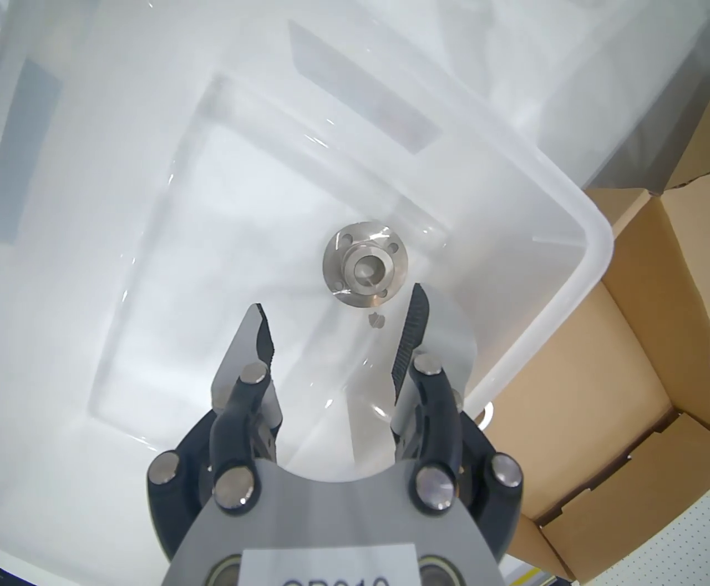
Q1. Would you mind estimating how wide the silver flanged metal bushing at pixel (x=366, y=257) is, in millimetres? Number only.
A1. 58

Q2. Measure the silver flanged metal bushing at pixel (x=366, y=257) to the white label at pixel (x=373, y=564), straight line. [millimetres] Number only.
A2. 147

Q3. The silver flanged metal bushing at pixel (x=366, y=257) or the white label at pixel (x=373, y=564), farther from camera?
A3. silver flanged metal bushing

